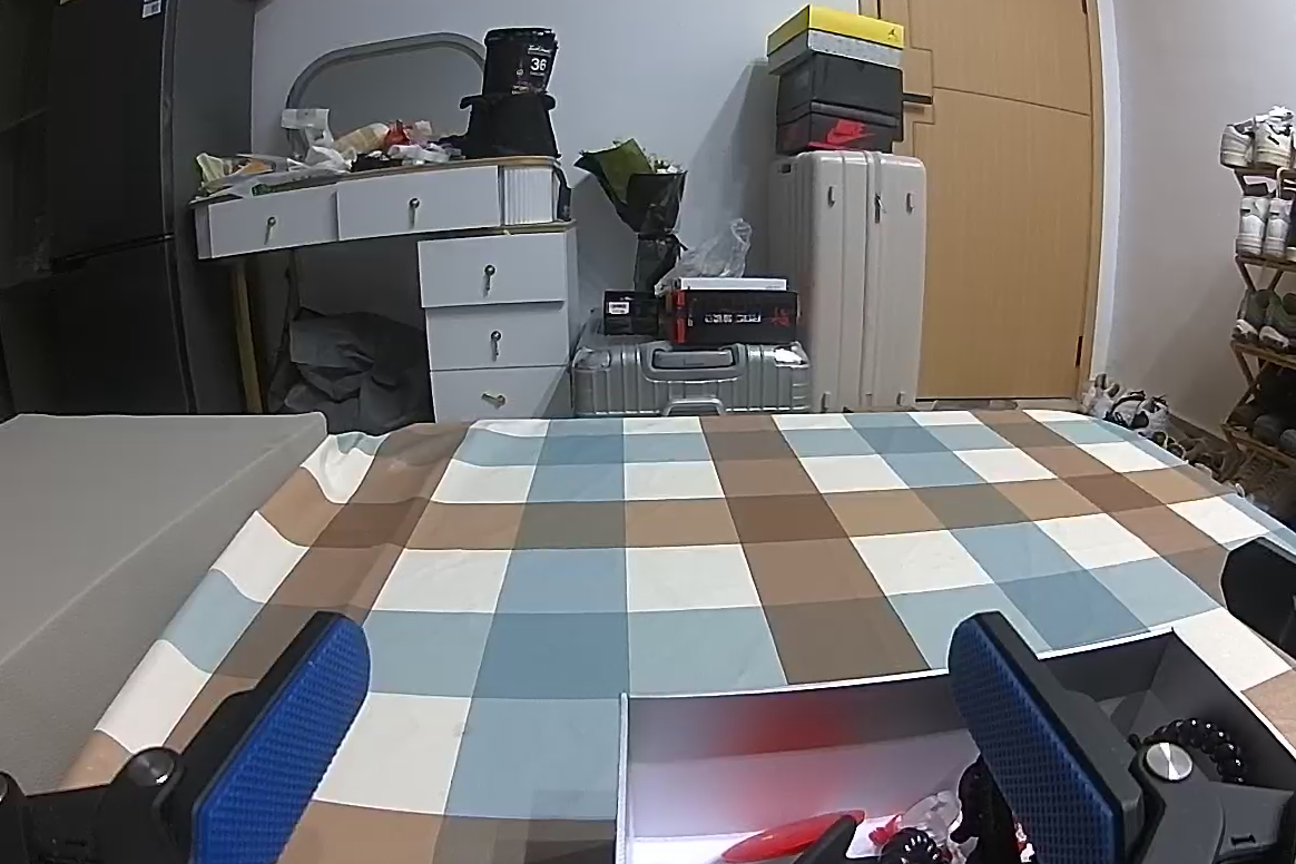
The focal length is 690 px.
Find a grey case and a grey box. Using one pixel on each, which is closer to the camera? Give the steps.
Grey case: pixel (616, 376), depth ≈ 130.7 cm
Grey box: pixel (703, 804), depth ≈ 17.9 cm
Compare the depths: 17.9 < 130.7
Closer to the camera: grey box
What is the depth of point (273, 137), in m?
1.708
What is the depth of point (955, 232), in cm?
192.1
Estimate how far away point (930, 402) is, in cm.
209.1
